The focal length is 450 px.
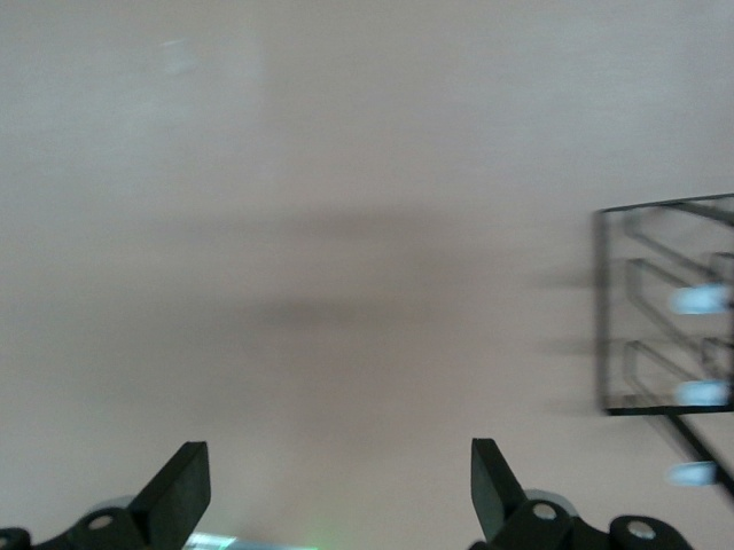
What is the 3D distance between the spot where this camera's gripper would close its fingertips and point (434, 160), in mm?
341

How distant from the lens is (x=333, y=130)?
45.1 centimetres

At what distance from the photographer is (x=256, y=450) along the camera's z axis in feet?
1.93

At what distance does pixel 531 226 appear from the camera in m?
0.45

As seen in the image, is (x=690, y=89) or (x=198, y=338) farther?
(x=198, y=338)

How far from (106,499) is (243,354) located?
36.0 cm

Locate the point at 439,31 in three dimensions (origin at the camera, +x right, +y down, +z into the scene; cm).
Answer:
(6.4, -23.0, 40.9)

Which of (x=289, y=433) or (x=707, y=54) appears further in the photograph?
(x=289, y=433)

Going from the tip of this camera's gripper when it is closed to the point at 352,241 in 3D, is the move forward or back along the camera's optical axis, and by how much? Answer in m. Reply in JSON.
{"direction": "forward", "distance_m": 0.317}

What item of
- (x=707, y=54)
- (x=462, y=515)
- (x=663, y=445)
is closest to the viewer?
(x=707, y=54)

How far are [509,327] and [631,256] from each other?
0.14 m

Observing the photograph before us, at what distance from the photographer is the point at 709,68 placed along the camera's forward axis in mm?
382

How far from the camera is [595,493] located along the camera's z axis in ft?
1.70

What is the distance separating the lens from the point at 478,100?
1.379ft

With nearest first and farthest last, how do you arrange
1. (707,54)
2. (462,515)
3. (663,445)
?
1. (707,54)
2. (663,445)
3. (462,515)

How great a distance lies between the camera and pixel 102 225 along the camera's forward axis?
528 mm

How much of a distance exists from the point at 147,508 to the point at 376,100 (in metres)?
0.40

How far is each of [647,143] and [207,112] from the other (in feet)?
1.43

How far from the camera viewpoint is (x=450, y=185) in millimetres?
447

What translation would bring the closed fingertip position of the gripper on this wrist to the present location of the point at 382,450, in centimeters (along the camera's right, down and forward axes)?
(2.5, 15.1, 38.9)

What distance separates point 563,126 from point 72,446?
0.76m

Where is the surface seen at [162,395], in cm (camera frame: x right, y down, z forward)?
(-27.7, 15.4, 58.7)

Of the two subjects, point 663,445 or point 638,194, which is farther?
point 663,445

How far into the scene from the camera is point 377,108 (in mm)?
438

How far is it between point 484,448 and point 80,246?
1.870 feet

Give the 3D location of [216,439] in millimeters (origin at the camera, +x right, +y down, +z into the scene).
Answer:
(-207, 214, 593)

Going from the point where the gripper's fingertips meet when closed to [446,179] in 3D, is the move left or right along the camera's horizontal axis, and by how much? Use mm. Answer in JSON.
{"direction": "right", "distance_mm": 87}
